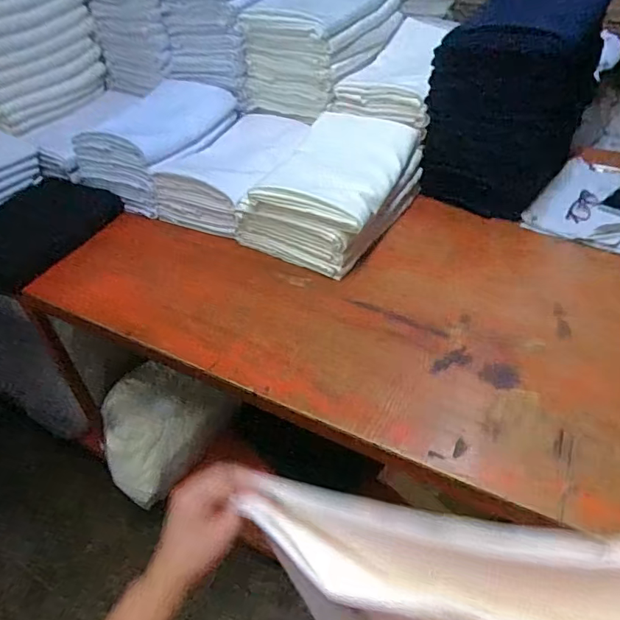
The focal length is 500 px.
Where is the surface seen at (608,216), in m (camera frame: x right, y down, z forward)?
(0.663, -0.207, 1.104)

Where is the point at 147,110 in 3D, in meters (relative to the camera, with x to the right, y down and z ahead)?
(-0.432, -0.532, 1.323)

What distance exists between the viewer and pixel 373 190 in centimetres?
102.9

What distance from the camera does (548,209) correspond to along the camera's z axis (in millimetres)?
1155

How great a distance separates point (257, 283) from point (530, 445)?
595 millimetres

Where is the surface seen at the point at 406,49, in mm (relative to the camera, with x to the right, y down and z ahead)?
(271, -728, 1390)

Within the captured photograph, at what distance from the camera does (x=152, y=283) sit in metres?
1.088

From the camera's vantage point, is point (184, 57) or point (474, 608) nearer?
point (474, 608)

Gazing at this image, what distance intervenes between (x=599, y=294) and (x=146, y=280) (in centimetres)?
92.6

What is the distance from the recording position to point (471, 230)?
1145 millimetres

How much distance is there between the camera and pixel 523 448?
0.699 meters

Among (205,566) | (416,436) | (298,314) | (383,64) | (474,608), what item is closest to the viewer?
(474,608)

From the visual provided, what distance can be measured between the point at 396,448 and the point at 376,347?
21.1cm

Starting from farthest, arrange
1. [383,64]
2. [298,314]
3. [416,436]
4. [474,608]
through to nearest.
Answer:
[383,64] > [298,314] > [416,436] > [474,608]

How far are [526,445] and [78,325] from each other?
3.569 feet

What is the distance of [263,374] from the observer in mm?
840

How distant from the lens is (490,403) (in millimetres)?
767

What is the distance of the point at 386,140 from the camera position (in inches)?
45.75

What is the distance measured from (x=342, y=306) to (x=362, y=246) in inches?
6.95

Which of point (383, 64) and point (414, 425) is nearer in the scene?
point (414, 425)

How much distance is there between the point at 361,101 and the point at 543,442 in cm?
91.1

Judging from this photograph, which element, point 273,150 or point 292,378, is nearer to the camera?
point 292,378

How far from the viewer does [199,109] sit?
137.3 cm
